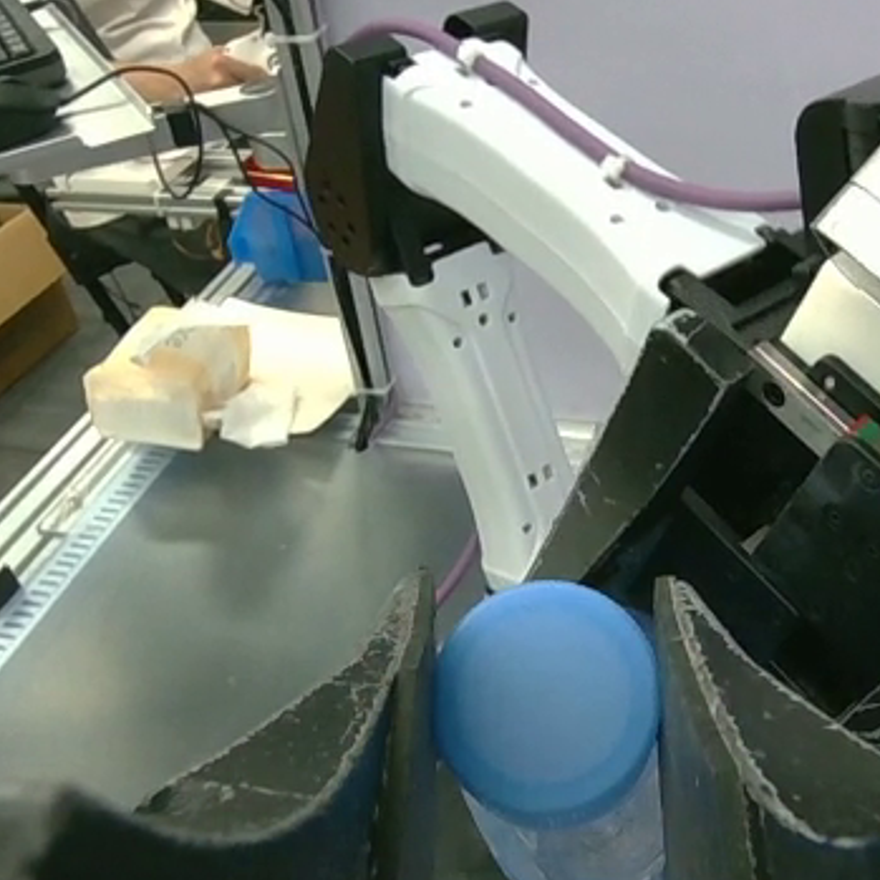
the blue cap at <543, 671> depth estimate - 11.7 centimeters
